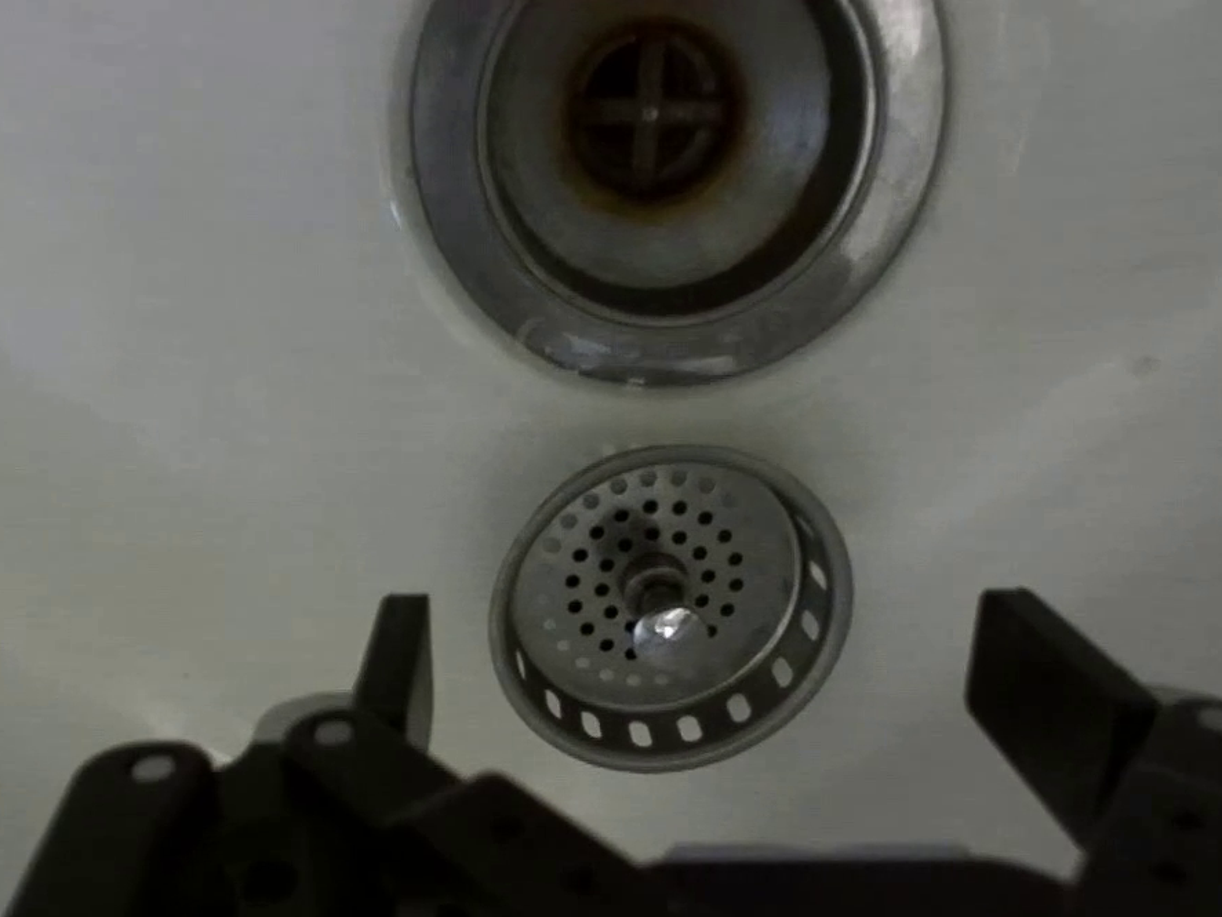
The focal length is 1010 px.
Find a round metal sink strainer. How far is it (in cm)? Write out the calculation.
Location: (673, 595)
Edge pixels: (493, 608), (850, 608)
Apparent span = 850 - 493 = 357 px
Physical span ≈ 8.4 cm
Depth = focal length · physical span / apparent span = 1010 · 8.4 / 357 = 23.8 cm
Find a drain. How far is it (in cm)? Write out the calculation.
Location: (655, 115)
Edge pixels: (570, 116), (735, 108)
Apparent span = √((735 - 570)² + (116 - 108)²) = 165 px
Physical span ≈ 3.6 cm
Depth = focal length · physical span / apparent span = 1010 · 3.6 / 165 = 22.0 cm
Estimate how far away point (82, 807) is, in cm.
10.1
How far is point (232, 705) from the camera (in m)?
0.273
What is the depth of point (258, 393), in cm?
23.8
